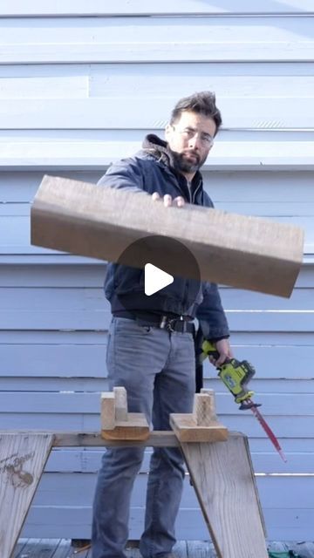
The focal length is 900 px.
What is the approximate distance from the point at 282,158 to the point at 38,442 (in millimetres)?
1686

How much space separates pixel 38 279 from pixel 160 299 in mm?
965

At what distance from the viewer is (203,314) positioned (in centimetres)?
321

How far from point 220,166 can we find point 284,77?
17.3 inches

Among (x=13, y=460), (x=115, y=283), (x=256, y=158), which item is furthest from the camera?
(x=256, y=158)

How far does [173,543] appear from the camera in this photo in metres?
3.17

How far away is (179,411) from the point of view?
303 centimetres

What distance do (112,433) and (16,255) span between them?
4.63 ft

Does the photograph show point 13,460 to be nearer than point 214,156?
Yes

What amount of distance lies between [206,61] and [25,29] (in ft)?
2.36

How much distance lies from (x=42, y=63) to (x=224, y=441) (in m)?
1.85

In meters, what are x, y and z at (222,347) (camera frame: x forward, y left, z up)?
(3.15, -0.23, -0.24)

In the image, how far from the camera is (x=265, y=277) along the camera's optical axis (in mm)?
2098

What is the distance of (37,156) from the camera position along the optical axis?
11.6 feet

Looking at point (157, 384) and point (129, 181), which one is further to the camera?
point (157, 384)

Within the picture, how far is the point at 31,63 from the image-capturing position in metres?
3.55

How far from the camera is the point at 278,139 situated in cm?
357

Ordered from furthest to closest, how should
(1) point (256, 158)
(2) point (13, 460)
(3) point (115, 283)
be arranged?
(1) point (256, 158) > (3) point (115, 283) > (2) point (13, 460)

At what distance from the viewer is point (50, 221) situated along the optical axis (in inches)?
82.4

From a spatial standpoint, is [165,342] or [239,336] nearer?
[165,342]

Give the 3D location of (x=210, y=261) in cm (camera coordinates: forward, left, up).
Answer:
(209, -12, 4)

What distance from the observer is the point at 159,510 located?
312 centimetres

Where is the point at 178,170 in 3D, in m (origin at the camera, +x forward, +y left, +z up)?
(2.88, -0.07, 0.35)
